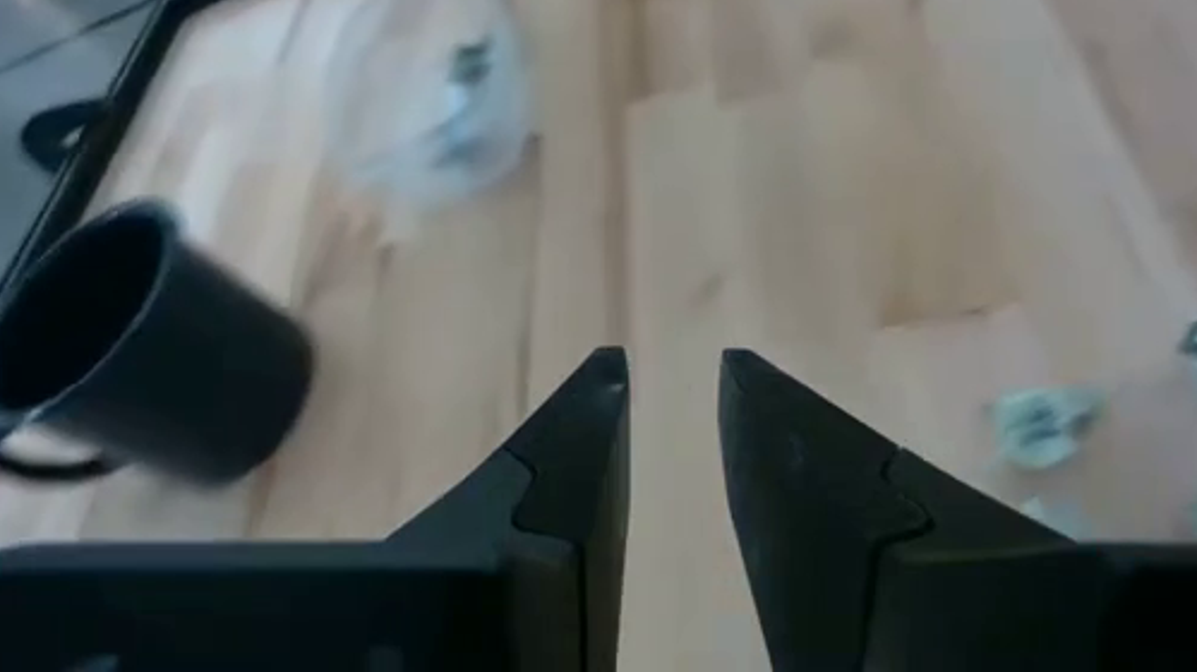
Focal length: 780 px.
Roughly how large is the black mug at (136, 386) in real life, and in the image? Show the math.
Real size ≈ 12.2 cm
Edge pixels: (19, 282), (238, 477)
Size in pixels = √((238 - 19)² + (477 - 282)²) = 293 px
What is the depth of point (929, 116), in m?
0.296
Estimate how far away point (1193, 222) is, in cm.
23.5
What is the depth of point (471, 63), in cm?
42.7
